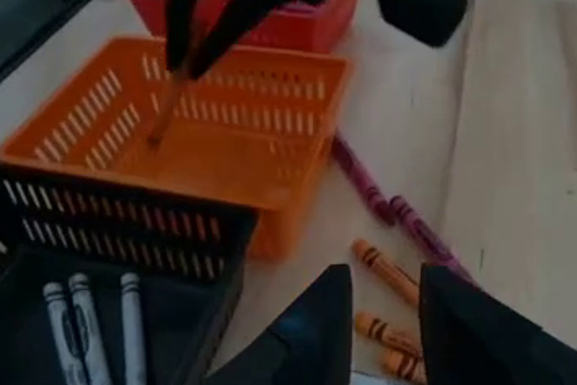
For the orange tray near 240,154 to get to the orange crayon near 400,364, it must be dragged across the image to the right.
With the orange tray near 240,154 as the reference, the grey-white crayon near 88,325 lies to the left in the picture.
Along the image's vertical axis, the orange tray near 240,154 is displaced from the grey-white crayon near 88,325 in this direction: up.
